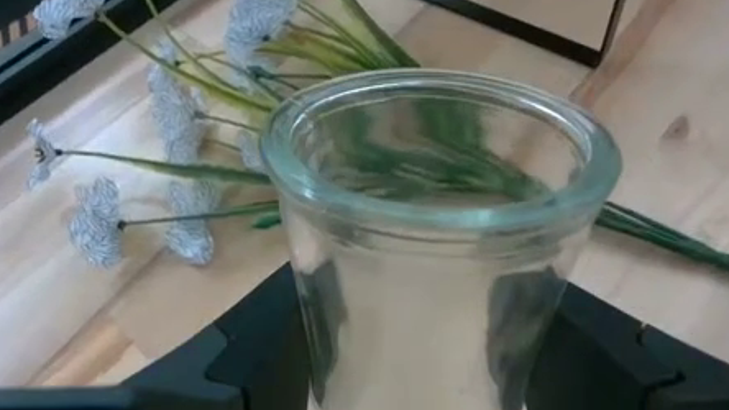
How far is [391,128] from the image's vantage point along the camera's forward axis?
0.093 m

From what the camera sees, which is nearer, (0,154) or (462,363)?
(462,363)

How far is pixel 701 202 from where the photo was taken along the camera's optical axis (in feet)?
0.706

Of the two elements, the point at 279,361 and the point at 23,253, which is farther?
the point at 23,253

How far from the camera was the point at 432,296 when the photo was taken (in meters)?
0.062

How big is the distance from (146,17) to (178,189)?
14.0 cm

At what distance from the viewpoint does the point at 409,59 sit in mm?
270

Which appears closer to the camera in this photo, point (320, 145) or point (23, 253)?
point (320, 145)

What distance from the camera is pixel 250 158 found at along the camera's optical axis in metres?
0.245

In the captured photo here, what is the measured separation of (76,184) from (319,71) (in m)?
0.132

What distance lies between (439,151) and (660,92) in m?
0.204

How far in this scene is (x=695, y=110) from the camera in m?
0.239

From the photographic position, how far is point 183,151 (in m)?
0.256

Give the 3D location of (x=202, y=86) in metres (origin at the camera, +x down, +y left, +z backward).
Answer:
(-0.061, 0.083, -0.270)

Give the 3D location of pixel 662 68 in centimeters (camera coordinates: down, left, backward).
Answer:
(-6.6, -14.4, -25.4)

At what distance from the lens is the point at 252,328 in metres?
0.073

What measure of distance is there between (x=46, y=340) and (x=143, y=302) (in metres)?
0.041

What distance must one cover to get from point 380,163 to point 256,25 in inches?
7.60

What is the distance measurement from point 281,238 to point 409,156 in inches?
5.61

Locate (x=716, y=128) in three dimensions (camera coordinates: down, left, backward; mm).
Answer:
(-34, -156, -233)

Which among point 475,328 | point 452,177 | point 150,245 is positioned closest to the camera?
point 475,328

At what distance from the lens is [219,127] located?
0.265 metres

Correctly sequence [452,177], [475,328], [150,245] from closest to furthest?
[475,328] → [452,177] → [150,245]
